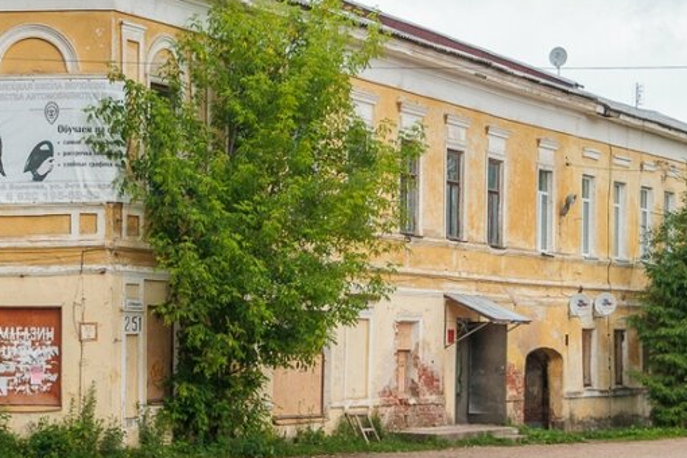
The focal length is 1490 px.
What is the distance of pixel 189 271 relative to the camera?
2197cm

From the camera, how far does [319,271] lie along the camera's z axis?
22956 millimetres

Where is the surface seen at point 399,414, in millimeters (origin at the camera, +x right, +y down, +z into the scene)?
(1082, 3626, 29382)

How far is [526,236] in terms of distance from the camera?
1361 inches

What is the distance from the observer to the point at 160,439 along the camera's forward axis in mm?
22813

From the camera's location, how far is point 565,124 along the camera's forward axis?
118 feet

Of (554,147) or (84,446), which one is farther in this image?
(554,147)

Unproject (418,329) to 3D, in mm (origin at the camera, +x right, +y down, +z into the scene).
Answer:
(1485, 2019, 30260)

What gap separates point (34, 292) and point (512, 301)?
14.2 meters

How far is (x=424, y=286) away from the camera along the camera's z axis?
30.5 m

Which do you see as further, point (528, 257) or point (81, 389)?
point (528, 257)

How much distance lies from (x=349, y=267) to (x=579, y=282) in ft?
47.7

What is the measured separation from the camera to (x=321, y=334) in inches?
907

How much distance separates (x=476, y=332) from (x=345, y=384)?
228 inches

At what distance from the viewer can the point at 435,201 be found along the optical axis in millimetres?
30924

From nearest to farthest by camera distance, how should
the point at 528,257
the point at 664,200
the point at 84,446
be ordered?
the point at 84,446 < the point at 528,257 < the point at 664,200

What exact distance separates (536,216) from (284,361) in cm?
1315

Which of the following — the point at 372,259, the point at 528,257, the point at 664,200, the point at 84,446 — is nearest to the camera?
the point at 84,446

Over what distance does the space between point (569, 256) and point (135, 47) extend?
52.6 ft

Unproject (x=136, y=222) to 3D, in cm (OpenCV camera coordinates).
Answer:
(-320, -10, 2293)

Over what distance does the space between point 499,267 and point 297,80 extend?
11733 mm

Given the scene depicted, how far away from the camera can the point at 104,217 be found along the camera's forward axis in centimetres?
2252

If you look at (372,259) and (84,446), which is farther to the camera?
(372,259)
